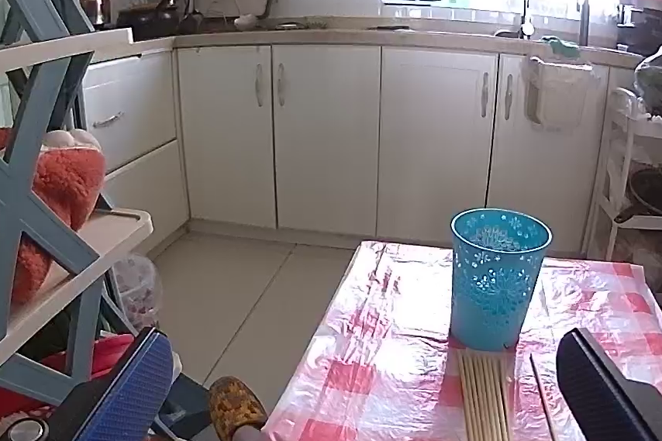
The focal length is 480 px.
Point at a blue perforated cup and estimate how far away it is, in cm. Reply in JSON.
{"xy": [491, 304], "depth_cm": 57.0}
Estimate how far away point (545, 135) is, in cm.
146.6
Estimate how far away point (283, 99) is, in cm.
158.9
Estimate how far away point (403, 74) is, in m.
1.489
